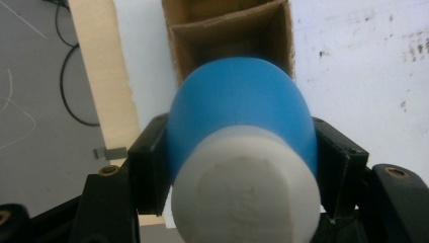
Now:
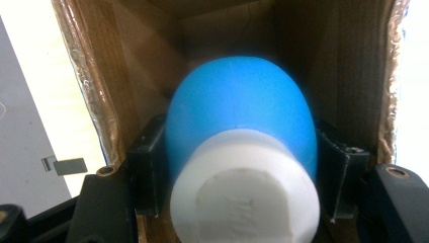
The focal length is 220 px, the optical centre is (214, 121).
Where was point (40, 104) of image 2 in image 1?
[100, 107]
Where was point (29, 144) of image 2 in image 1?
[53, 155]
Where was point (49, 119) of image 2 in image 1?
[104, 118]
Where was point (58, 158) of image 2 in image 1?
[107, 147]
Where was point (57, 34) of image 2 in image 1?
[116, 60]
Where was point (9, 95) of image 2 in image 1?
[40, 111]
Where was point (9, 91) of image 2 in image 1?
[40, 107]
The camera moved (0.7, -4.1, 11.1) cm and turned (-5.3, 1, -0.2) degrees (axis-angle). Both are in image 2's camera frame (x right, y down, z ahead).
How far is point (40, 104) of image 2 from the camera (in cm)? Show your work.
Match in image 1: (100, 107)
Lens distortion: small
Corrected for the turn = (100, 107) rotated by (5.3, -1, 0.2) degrees = (94, 86)
Shift in x = 94 - 40 = 54 px
Pixels from centre = 94 - 214 = -120 px
Depth = (focal length * move right - pixels from centre * move ahead) / shift = (220 * 0.7 - (-120) * 11.1) / 54 = (154 - (-1332)) / 54 = 1486 / 54 = 27.5 cm
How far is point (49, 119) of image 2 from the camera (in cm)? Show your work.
Match in image 1: (104, 118)
Lens distortion: small
Corrected for the turn = (104, 118) rotated by (5.3, -1, 0.2) degrees = (99, 97)
Shift in x = 99 - 49 = 50 px
Pixels from centre = 99 - 214 = -115 px
Depth = (focal length * move right - pixels from centre * move ahead) / shift = (220 * 0.7 - (-115) * 11.1) / 50 = (154 - (-1276.5)) / 50 = 1430.5 / 50 = 28.6 cm
